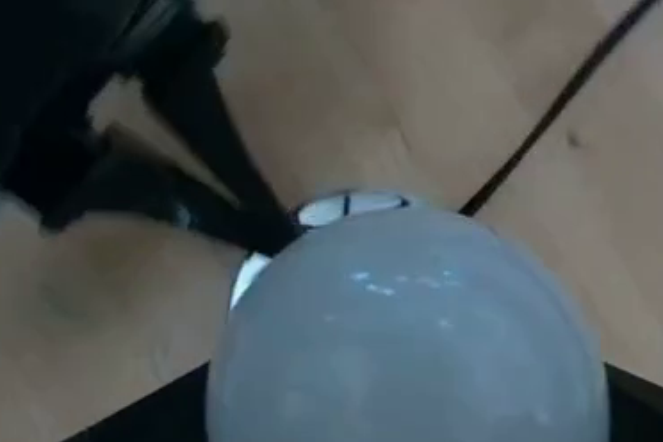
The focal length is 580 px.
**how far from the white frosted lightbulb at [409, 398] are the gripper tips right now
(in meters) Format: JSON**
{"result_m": 0.033}

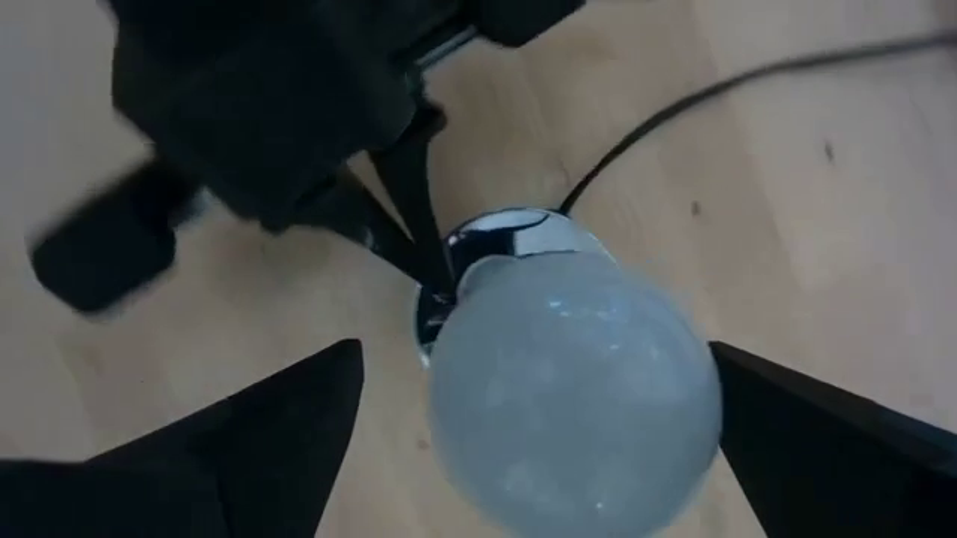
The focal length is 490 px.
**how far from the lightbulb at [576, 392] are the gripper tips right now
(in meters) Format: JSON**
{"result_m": 0.024}

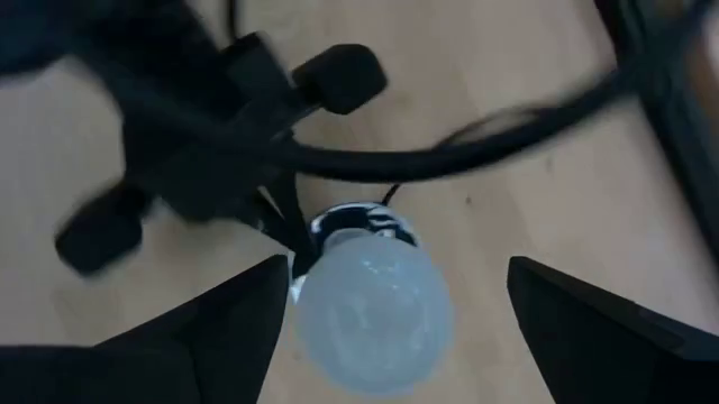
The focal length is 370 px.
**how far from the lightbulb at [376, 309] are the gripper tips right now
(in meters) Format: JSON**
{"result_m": 0.023}

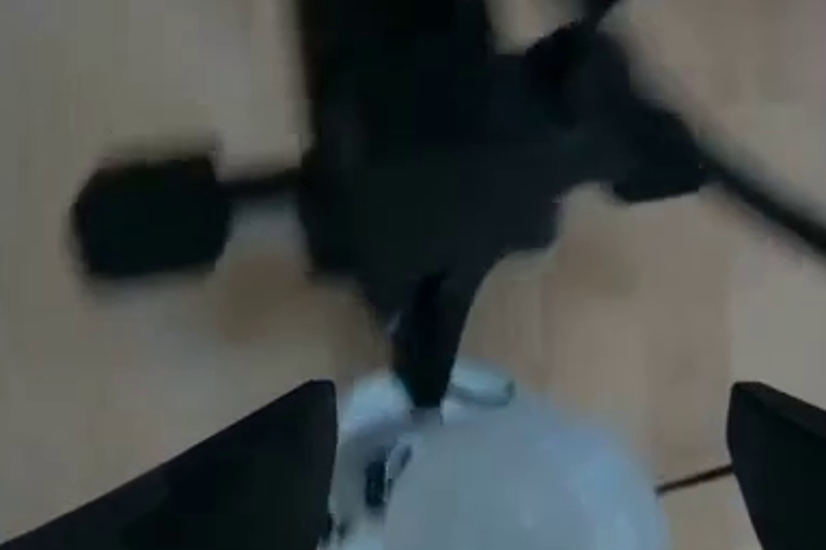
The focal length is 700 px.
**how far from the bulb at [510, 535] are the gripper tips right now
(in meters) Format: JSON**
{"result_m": 0.037}

